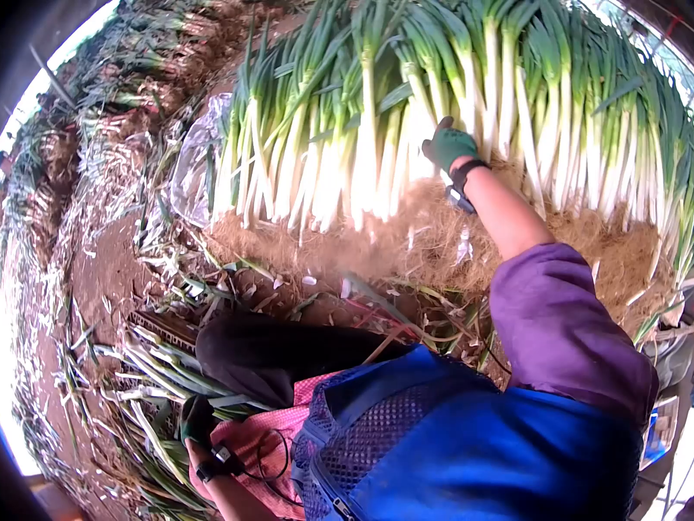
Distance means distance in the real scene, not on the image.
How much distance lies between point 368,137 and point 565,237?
582mm

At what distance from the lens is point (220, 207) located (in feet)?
2.755

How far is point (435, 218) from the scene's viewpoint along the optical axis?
534mm

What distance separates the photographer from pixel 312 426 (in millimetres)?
346

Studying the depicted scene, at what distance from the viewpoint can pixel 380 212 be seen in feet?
2.123

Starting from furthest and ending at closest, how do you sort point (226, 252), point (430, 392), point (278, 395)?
point (226, 252) > point (278, 395) > point (430, 392)

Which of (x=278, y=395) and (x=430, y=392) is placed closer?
(x=430, y=392)

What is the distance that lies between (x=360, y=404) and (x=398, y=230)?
0.438 m

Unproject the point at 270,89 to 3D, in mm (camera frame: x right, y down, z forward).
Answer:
(-269, -572, 736)

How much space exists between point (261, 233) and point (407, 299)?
1.751 ft

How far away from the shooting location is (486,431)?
15.0 cm

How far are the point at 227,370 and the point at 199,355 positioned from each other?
0.074 m

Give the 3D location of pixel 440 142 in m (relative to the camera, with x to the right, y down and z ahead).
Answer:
(0.172, -0.224, 0.446)

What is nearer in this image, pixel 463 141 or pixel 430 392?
pixel 430 392

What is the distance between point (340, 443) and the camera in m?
0.237

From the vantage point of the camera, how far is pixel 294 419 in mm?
409

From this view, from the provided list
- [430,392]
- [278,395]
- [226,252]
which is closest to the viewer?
[430,392]

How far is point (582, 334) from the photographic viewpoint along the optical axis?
135mm

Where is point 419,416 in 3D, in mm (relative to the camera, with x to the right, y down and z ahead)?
(68, 152, 221)

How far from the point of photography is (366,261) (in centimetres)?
83.0

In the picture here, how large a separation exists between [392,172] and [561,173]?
0.425 m

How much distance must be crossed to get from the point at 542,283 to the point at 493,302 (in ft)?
0.211
